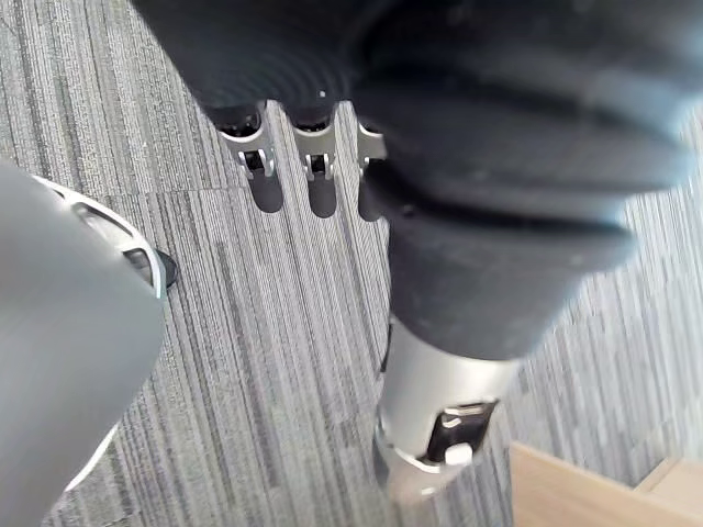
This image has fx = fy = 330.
(1) From where this photo was taken, how far away is the surface at (346, 451) in cm?
Solution: I'd estimate 64.1 cm.
(2) From where this photo was taken, how far away is the surface at (101, 114) in cm?
Solution: I'd estimate 49.2 cm.
(3) From where this photo was taken, how far away is the surface at (17, 64) in cm?
Solution: I'd estimate 44.9 cm.
